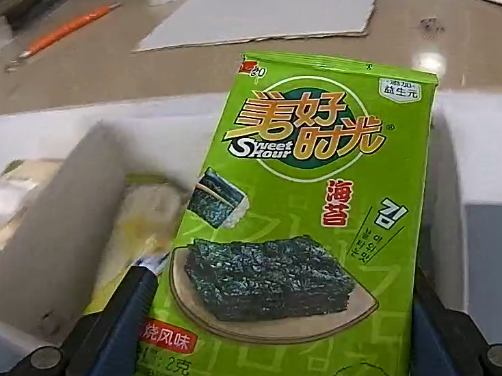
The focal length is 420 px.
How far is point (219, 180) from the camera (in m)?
0.128
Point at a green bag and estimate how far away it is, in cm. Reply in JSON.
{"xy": [276, 338], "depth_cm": 9.9}
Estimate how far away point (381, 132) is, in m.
0.133
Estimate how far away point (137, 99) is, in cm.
37.4
